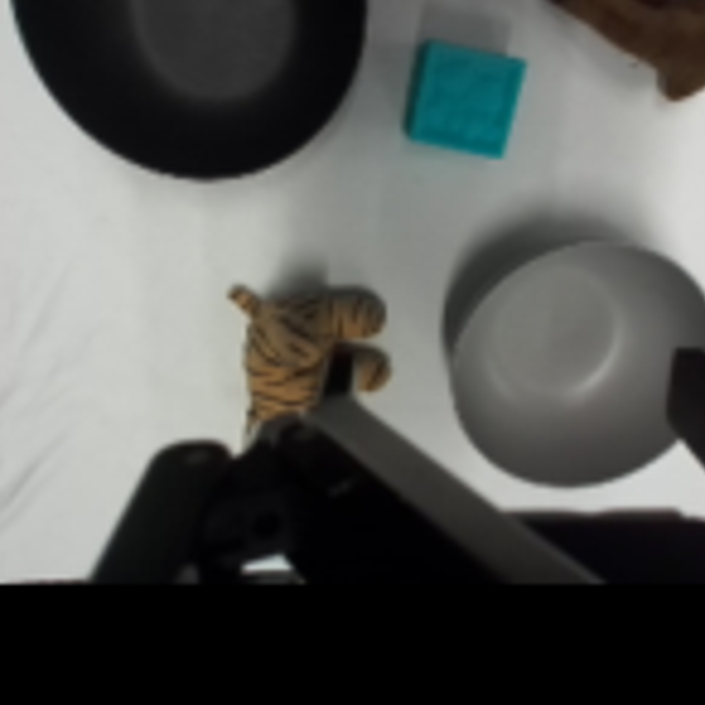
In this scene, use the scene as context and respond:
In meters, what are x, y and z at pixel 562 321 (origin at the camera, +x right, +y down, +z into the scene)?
(0.153, -0.023, 0.414)

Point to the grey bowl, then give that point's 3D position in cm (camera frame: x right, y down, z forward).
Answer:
[577, 354], at (16.7, 0.2, 42.5)

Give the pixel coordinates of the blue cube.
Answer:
(465,98)

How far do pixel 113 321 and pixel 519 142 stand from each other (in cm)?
30.3

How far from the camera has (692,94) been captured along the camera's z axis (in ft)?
1.087

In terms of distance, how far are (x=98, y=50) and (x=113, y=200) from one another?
92mm

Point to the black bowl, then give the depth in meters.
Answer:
[195,65], 0.347 meters

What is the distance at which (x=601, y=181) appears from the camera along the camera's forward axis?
0.377 m

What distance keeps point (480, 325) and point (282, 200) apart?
0.163m

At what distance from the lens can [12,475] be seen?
18.51 inches

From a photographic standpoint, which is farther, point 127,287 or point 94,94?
point 127,287

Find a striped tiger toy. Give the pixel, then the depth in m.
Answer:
[301,354], 0.381 m

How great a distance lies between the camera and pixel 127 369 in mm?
434

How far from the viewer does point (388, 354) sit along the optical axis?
1.412 feet

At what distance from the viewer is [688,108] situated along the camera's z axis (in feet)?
1.169

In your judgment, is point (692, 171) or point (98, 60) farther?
point (692, 171)

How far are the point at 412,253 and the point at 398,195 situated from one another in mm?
42

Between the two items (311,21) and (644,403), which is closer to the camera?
(311,21)

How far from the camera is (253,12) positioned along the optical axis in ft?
1.099

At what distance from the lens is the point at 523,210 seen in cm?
38.5

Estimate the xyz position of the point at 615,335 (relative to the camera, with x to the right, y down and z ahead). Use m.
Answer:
(0.194, -0.012, 0.417)
